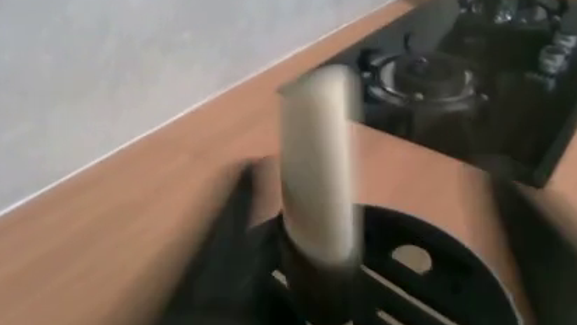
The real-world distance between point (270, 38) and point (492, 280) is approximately 0.640 m.
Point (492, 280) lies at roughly 0.188 m from the camera.
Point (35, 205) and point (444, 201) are 0.478 m apart.
